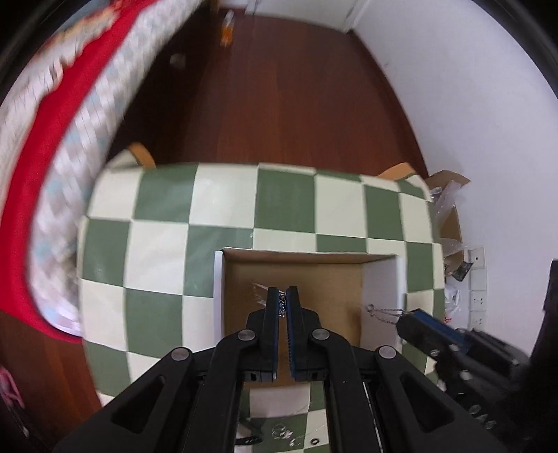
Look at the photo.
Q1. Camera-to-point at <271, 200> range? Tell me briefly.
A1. It's about 10.0 inches away.

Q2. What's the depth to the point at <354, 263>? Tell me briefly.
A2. 10.0 inches from the camera.

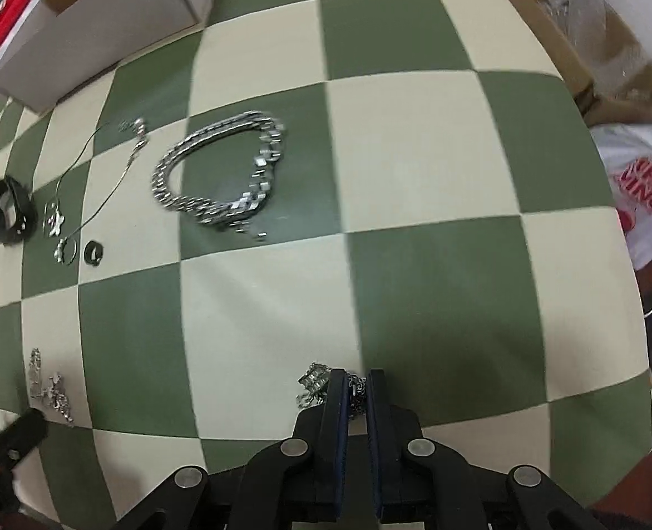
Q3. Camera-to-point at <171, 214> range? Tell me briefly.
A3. It's about 6.0 inches away.

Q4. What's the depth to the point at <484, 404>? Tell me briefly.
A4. 4.5 inches from the camera.

